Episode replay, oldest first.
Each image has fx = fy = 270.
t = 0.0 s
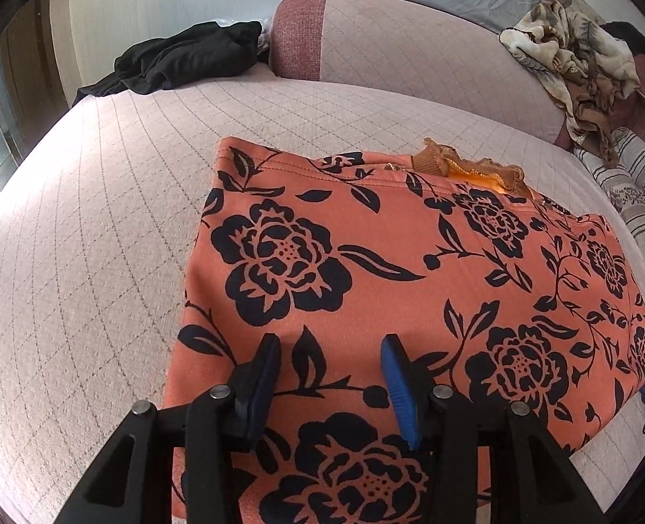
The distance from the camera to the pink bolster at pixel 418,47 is 0.364 meters.
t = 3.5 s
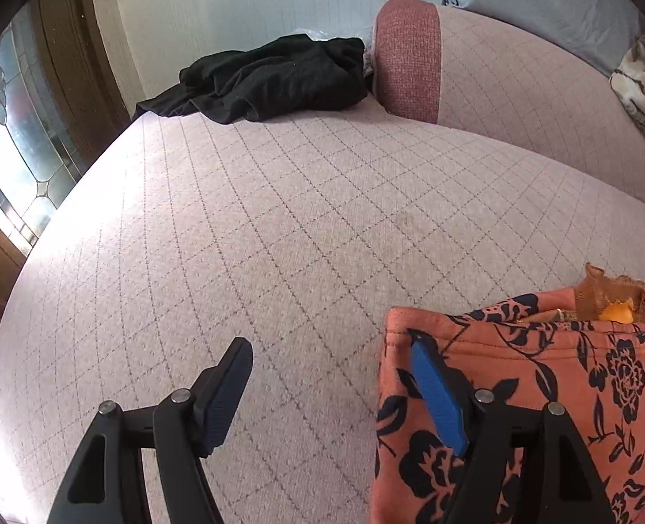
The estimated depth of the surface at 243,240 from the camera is 0.207 meters.
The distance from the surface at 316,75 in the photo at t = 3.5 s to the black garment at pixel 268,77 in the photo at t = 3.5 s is 0.061 meters.
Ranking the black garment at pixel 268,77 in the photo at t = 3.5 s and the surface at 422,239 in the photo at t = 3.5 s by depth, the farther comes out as the black garment at pixel 268,77 in the photo at t = 3.5 s.
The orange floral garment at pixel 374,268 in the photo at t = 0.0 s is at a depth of 0.146 meters.
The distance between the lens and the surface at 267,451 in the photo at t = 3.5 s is 0.118 meters.
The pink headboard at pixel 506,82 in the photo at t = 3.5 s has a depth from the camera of 0.272 meters.
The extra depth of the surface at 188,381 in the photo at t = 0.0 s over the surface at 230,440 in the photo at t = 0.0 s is 0.031 meters.
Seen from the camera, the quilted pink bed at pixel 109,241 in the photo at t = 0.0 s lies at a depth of 0.161 meters.
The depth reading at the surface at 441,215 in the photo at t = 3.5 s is 0.218 meters.
